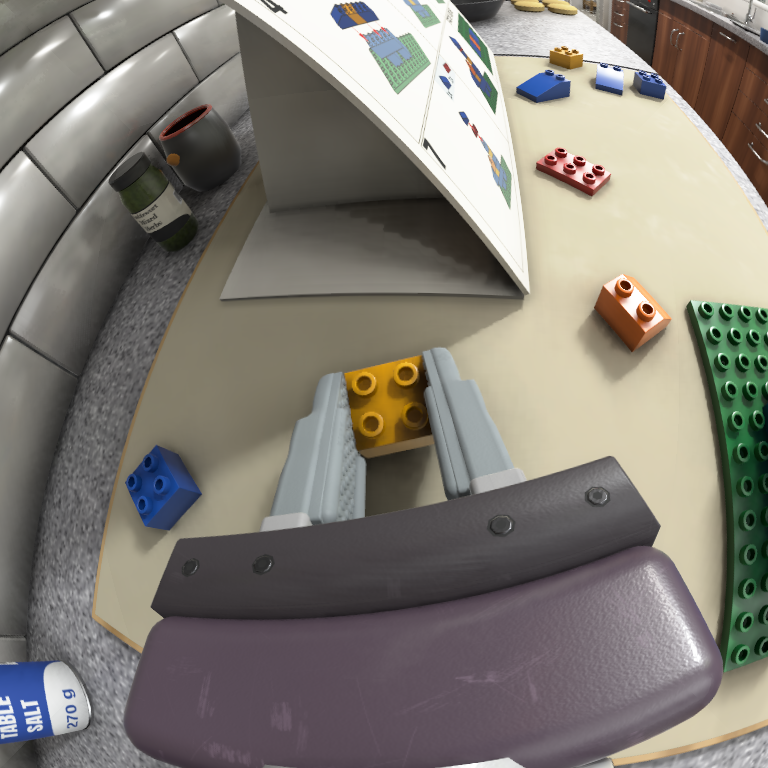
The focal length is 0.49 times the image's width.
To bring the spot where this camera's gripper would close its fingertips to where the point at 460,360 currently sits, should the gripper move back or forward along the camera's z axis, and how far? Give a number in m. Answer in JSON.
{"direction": "forward", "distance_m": 0.025}

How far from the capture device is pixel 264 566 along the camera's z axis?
6.1 cm

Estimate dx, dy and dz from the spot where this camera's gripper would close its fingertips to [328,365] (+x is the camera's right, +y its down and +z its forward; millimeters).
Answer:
(-31, -12, 40)

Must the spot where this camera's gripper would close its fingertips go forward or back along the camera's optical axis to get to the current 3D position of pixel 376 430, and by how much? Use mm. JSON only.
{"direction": "back", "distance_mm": 20}

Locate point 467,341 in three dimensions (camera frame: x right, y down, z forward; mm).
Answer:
(41, -21, 182)

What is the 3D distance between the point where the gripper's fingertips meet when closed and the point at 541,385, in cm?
7.2

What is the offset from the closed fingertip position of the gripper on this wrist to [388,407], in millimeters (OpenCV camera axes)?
(-1, 6, -13)

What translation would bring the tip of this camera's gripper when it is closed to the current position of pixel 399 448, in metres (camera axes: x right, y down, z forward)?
(0.004, 0.023, -0.007)

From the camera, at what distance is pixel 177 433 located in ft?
0.648

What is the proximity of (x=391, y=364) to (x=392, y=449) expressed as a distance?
0.033m

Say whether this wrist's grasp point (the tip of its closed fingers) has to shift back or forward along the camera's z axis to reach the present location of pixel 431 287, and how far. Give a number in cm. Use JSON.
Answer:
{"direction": "forward", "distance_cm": 4.3}

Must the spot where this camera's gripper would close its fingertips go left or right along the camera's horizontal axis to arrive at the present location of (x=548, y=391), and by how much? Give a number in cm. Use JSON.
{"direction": "right", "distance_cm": 7.4}

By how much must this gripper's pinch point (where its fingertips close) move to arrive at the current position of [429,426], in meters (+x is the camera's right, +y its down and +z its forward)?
(0.014, 0.013, -0.018)

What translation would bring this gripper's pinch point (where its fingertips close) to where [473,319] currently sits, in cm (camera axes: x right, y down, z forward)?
(4.3, -3.6, 3.3)

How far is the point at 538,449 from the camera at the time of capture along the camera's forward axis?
0.503 feet

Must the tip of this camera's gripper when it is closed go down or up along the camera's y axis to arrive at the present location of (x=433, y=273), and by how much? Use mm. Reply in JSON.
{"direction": "up", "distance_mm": 64}

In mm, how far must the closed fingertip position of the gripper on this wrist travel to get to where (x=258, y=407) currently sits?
80

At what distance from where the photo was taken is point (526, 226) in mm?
206

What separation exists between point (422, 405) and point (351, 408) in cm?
2.8

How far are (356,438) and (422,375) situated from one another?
0.034m
